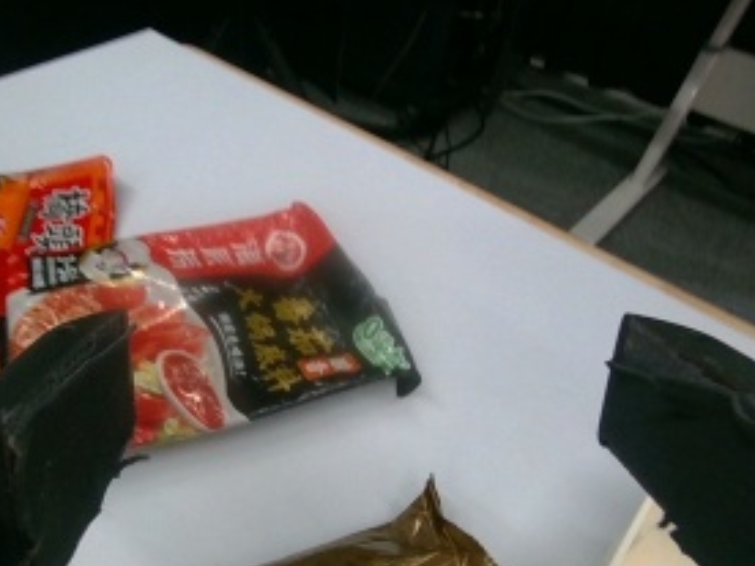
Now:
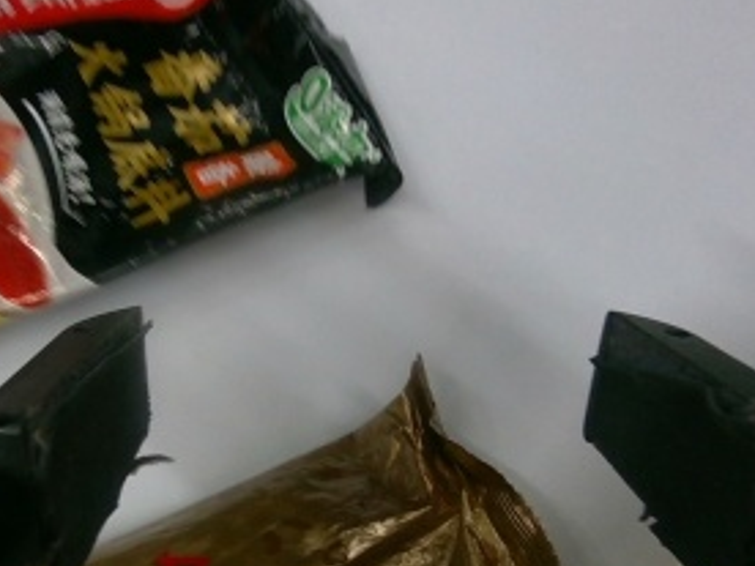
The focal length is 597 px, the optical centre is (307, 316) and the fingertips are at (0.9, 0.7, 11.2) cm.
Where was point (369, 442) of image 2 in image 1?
[400, 525]
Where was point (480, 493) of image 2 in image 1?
[464, 556]
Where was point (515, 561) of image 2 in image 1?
out of view
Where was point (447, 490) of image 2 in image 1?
[447, 549]
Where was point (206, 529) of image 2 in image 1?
[310, 559]
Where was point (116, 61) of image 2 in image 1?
[257, 299]
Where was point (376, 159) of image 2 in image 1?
[407, 368]
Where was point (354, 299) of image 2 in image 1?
[389, 447]
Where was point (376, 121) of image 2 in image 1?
[406, 347]
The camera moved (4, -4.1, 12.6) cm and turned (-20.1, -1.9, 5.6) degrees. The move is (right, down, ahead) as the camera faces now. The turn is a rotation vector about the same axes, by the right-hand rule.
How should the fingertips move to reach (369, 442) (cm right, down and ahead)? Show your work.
Match in image 1: (400, 525)
Lens distortion: small
Corrected for the turn = (400, 525) rotated by (20.1, 1.9, -5.6) degrees = (424, 298)
Shift in y = 298 - 442 = -144 px
Pixels from centre = 298 - 316 = -18 px
Depth = (focal length * move down - pixels from centre * move ahead) / shift = (597 * (-4.1) - (-18) * 12.6) / (-144) = (-2447.7 - (-226.8)) / (-144) = -2220.9 / (-144) = 15.4 cm
Right of the camera = (x - centre x) * depth / focal length = (369 - 307) * 15.4 / 597 = 1.6 cm
Down from the camera = (y - centre y) * depth / focal length = (442 - 316) * 15.4 / 597 = 3.3 cm
From the fingertips = (right, down, depth) - fingertips = (1.6, 3.3, 15.4) - (0.9, 0.7, 11.2) = (0.7, 2.6, 4.2) cm
If I closed now, would that point be between the fingertips? no
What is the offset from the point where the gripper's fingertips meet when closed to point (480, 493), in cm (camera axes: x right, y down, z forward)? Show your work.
Match in image 1: (464, 556)
Lens distortion: small
Corrected for the turn = (464, 556) rotated by (20.1, 1.9, -5.6) degrees = (486, 320)
Shift in y = 320 - 493 = -173 px
Pixels from centre = 320 - 316 = 4 px
Depth = (focal length * move down - pixels from centre * move ahead) / shift = (597 * (-4.1) - 4 * 12.6) / (-173) = (-2447.7 - 50.4) / (-173) = -2498.1 / (-173) = 14.4 cm
Right of the camera = (x - centre x) * depth / focal length = (480 - 307) * 14.4 / 597 = 4.2 cm
Down from the camera = (y - centre y) * depth / focal length = (493 - 316) * 14.4 / 597 = 4.3 cm
From the fingertips = (right, down, depth) - fingertips = (4.2, 4.3, 14.4) - (0.9, 0.7, 11.2) = (3.3, 3.6, 3.2) cm
If I closed now, would that point be between the fingertips? no
